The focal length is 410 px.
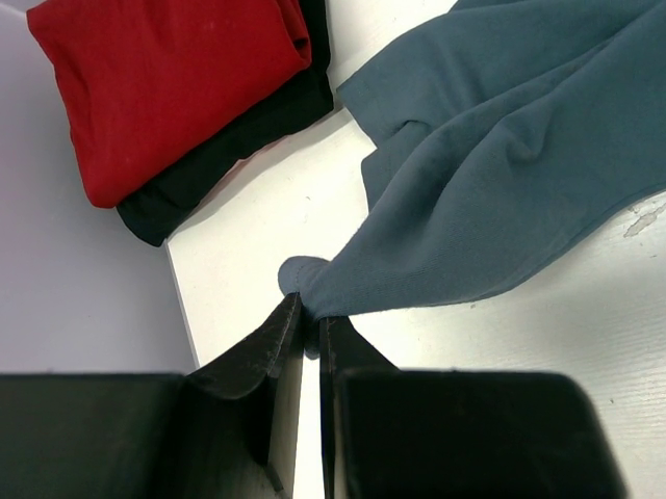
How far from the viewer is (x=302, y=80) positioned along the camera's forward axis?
11.45 inches

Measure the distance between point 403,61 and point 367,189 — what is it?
3.48 inches

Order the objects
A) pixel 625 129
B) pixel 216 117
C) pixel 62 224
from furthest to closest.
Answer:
pixel 62 224, pixel 216 117, pixel 625 129

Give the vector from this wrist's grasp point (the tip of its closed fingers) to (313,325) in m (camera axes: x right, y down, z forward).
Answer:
(0.001, 0.006, -0.018)

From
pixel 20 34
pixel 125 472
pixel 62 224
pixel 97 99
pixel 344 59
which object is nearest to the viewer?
pixel 125 472

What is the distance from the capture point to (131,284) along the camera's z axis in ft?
1.534

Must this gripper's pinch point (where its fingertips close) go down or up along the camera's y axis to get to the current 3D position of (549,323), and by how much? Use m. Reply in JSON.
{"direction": "down", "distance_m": 0.025}

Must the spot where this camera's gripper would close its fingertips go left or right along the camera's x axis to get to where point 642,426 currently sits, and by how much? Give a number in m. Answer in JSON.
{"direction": "right", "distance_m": 0.031}

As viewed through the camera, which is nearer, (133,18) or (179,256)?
(133,18)

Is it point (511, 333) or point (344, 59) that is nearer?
point (511, 333)

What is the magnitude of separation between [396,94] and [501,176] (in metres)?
0.108

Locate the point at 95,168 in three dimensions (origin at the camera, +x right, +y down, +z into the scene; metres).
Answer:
(-0.218, -0.082, 0.377)

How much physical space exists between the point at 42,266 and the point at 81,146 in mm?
126

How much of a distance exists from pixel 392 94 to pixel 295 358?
22.5 cm

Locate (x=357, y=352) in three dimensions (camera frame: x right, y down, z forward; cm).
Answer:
(0.6, 2.2, 9.1)

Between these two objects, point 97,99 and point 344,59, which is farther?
point 97,99

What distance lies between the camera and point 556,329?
0.812 ft

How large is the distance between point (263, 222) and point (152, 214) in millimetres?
119

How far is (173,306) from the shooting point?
0.493 m

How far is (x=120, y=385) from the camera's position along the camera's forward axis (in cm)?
3.4

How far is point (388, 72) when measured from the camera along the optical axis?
276 millimetres

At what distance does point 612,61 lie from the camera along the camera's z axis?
0.212 m

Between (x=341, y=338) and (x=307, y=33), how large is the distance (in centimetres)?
25.5

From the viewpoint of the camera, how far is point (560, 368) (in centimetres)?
24.7

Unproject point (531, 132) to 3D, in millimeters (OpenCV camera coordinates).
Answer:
(108, -66, 215)

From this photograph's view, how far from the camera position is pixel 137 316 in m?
0.460

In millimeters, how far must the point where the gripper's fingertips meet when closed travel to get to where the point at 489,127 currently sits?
151
